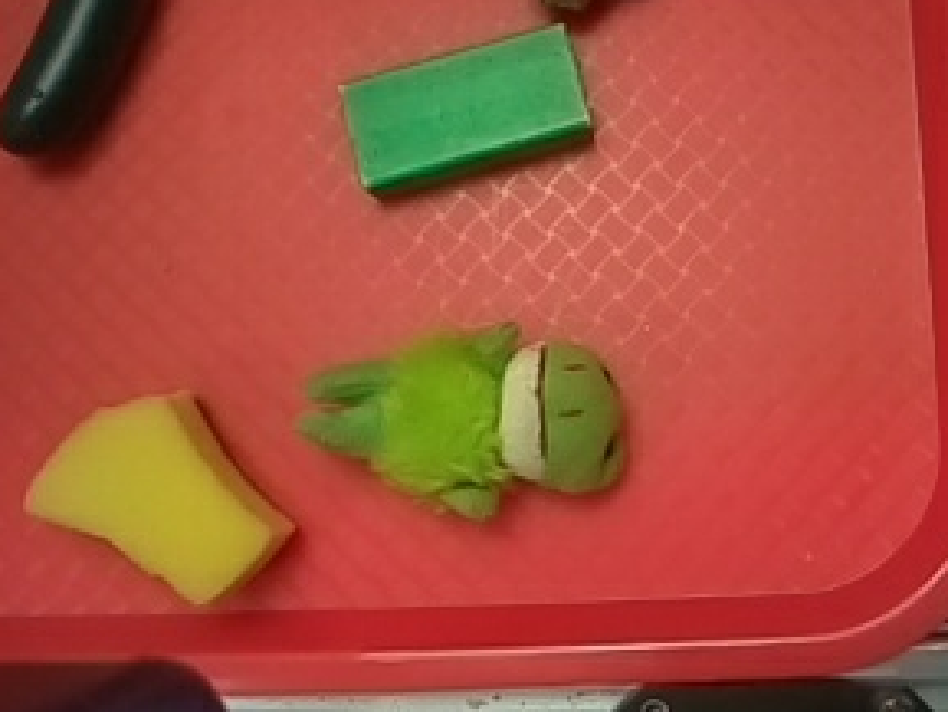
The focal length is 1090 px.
- Down or up: in the picture, where is the sponge at <162, 497> compared with the green block at <470, 113>?
= down
- Robot gripper fingers open to 0.6 inches: is the green block at <470, 113> narrow enough to fit between them?
= No.
- For the green block at <470, 113> to end up at the sponge at <162, 497>, does it shift right or left?
= left
- Keeping the dark capsule at <73, 24> where it is, which way must the green block at <470, 113> be moved to reach it, right or left?
= left
- In the wrist camera image, does the dark capsule at <73, 24> need to be moved right or left to be at the leafy toy at <477, 415>?
= right
- To put the dark capsule at <73, 24> at the leafy toy at <477, 415>, which way in the frame must it move? Answer with up or down.
= down
